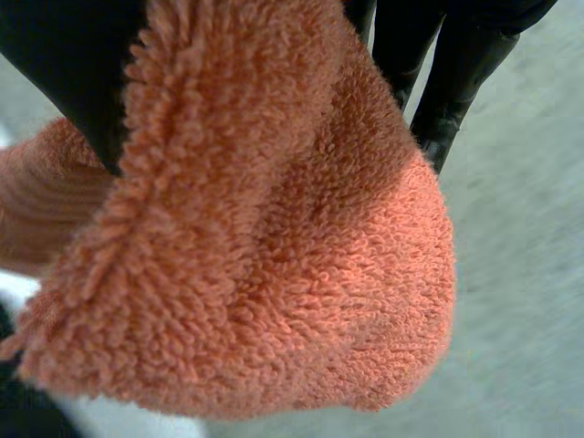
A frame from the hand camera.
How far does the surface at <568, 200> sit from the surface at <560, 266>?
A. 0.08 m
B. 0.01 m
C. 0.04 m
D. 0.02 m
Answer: A.
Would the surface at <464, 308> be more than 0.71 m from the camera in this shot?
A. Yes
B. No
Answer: B.
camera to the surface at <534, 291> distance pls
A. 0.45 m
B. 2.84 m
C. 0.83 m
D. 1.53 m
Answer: A.
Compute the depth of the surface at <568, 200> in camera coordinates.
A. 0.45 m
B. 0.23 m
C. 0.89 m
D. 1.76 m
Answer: A.
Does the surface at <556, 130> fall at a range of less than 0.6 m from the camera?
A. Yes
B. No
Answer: A.
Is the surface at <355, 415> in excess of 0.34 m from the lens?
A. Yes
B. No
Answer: A.
